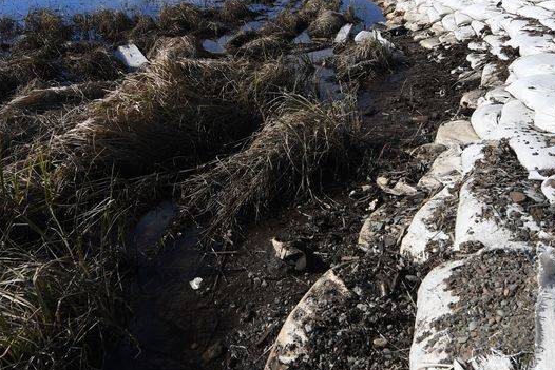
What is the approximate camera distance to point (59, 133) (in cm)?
376

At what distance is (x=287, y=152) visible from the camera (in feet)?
11.1

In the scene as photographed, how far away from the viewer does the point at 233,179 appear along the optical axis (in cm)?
340

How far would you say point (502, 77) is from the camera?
14.6ft

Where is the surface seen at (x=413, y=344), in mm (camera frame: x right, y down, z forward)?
(516, 579, 1961)

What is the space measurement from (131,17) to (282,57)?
156 inches

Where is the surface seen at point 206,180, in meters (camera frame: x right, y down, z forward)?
(-0.49, -0.06, 3.45)

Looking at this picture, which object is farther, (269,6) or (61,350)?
(269,6)

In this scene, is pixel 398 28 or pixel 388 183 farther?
pixel 398 28

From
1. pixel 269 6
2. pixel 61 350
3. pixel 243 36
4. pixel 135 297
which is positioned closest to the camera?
pixel 61 350

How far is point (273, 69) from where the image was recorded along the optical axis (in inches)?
192

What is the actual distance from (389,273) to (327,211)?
863mm

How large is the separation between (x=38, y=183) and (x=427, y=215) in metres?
2.38

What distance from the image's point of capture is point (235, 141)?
4.03 meters

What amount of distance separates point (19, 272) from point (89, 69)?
4111mm

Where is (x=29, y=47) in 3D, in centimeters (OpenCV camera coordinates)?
(-343, -192, 656)

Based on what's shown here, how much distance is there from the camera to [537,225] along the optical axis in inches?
88.1

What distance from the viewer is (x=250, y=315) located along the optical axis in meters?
2.61

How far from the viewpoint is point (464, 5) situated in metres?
6.69

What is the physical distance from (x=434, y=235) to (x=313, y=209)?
3.26 ft

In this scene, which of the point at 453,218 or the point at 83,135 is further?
the point at 83,135

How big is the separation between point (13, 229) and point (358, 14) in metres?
8.00

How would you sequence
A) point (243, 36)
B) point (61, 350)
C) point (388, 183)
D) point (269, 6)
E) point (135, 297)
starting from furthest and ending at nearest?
1. point (269, 6)
2. point (243, 36)
3. point (388, 183)
4. point (135, 297)
5. point (61, 350)
